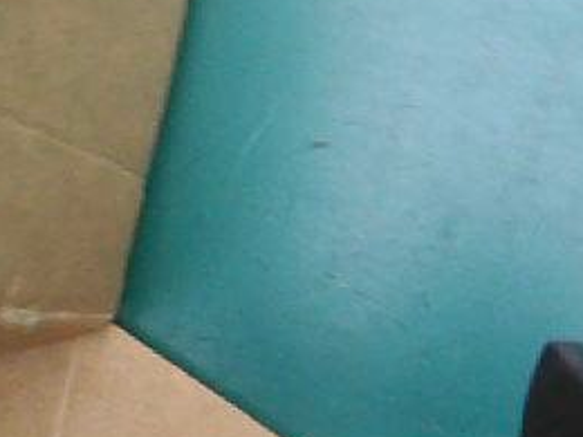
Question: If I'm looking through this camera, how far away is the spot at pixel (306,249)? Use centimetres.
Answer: ~23.2 cm.

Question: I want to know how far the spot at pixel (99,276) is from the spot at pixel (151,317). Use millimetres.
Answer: ~20 mm.

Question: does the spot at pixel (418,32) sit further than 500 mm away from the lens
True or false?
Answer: False.

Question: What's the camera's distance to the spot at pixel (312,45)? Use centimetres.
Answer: ~23.4 cm.

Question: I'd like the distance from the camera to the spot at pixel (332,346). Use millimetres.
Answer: ~231 mm.

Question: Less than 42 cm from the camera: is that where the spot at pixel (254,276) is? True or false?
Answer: True.

